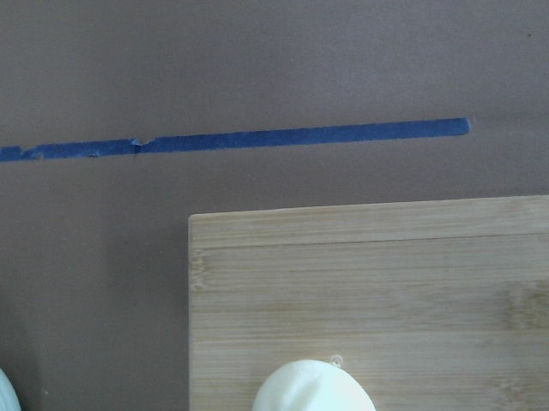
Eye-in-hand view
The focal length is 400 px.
Please report the distance between the lens and the spot at (x=138, y=228).
Options: 11.1 cm | 53.5 cm | 5.0 cm | 24.3 cm
Answer: 24.3 cm
What's the as-the-crow-flies distance from the spot at (x=220, y=276) to the spot at (x=138, y=228)?
Options: 6.5 cm | 9.6 cm
Answer: 6.5 cm
how far away is the spot at (x=358, y=122) from the camera in this shot
Options: 23.6 cm | 7.6 cm | 4.3 cm | 13.4 cm
Answer: 23.6 cm
The spot at (x=220, y=276) is how far from the camera?
Options: 12.4 cm | 4.0 cm | 7.1 cm | 21.7 cm
Answer: 21.7 cm
the depth at the spot at (x=154, y=192)?
Options: 12.7 cm | 24.5 cm
Answer: 24.5 cm
Looking at this photo, what's the depth of the spot at (x=76, y=333)?
Options: 23.9 cm | 198.1 cm | 97.9 cm | 48.4 cm
Answer: 23.9 cm
How far off is the spot at (x=188, y=297) from whoever took this picture?
Options: 43.1 cm | 23.4 cm
Answer: 23.4 cm
